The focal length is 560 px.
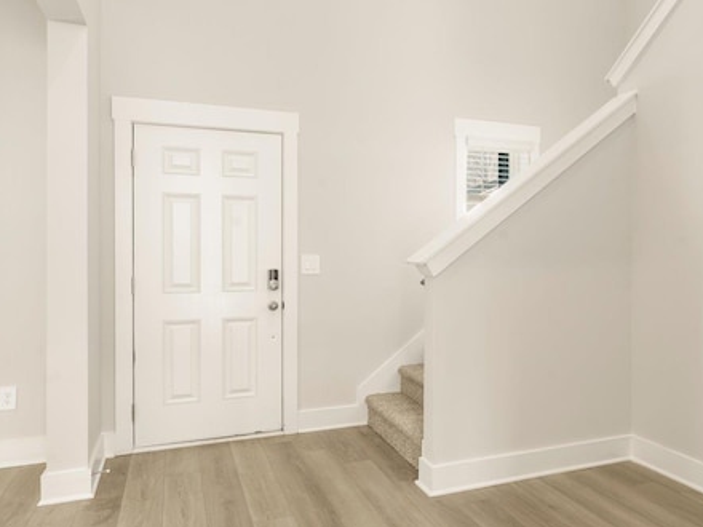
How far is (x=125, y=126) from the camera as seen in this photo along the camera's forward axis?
3.42m

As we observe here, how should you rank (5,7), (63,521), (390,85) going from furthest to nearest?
(390,85), (5,7), (63,521)

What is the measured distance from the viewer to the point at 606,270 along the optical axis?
3.01 metres

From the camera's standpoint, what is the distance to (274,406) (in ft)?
12.2

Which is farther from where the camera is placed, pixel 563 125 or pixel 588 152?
pixel 563 125

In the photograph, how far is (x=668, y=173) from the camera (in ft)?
9.21

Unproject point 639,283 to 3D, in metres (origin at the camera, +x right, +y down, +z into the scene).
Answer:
(1.64, 0.11, 3.02)

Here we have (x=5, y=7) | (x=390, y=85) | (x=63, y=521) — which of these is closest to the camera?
(x=63, y=521)

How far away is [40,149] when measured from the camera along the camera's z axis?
337 centimetres

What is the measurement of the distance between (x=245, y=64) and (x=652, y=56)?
2434mm

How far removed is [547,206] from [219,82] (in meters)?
2.15

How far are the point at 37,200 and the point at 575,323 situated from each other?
123 inches

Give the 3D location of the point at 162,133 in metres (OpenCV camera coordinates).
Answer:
(-1.13, -0.79, 3.49)

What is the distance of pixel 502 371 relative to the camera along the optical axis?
9.25 feet

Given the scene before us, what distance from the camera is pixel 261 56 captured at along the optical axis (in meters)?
3.65

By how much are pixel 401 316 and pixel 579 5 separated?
10.0 ft

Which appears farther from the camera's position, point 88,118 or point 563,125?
point 563,125

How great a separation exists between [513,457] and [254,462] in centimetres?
145

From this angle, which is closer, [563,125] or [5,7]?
[5,7]

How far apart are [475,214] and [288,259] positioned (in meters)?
1.44

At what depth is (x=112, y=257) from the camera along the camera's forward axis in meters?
3.45

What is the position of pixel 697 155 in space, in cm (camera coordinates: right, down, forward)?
(174, -54, 264)

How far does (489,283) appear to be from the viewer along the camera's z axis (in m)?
2.80
